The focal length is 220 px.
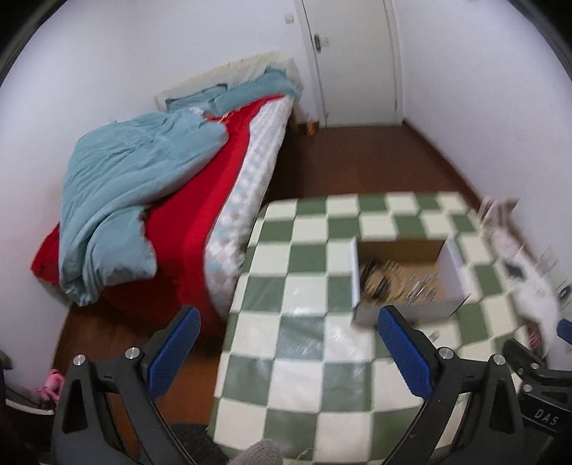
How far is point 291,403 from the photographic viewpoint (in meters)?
0.254

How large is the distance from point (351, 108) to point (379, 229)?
81.82 inches

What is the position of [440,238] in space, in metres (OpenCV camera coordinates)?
(0.265, -0.007, 0.315)

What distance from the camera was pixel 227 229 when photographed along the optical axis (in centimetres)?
52.1

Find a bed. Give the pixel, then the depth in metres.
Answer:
(228,168), 0.690 metres

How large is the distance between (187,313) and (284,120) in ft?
4.527

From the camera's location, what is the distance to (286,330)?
0.339m

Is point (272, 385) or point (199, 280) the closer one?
point (272, 385)

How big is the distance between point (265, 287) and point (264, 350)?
0.122 metres

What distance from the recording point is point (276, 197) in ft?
4.506

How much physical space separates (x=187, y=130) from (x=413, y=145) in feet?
5.959

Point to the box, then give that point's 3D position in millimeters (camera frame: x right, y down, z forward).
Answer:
(453, 265), at (271, 37, 282)

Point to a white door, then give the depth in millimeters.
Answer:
(353,61), 1521 millimeters

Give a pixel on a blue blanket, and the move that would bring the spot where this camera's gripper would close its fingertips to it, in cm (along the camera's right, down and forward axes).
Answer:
(132, 179), offset (-47.8, -22.9, 40.0)

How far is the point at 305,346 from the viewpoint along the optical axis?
0.315 m

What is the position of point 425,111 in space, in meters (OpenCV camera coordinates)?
(1.195, -1.139, 1.371)

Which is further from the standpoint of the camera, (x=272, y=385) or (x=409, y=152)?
(x=409, y=152)

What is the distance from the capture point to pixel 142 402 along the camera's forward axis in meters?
0.040

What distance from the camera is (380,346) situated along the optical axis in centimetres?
28.8

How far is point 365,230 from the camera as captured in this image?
1.478 feet

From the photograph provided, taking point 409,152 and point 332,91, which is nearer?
point 409,152
